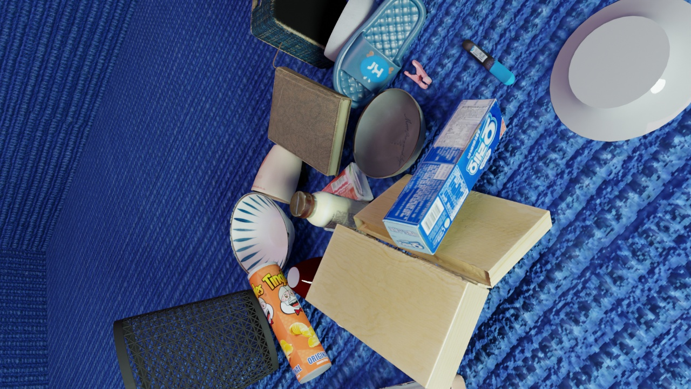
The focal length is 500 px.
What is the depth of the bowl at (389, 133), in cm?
79.8
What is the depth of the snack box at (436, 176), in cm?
62.9
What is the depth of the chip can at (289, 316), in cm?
88.0
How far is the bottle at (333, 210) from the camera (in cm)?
79.1
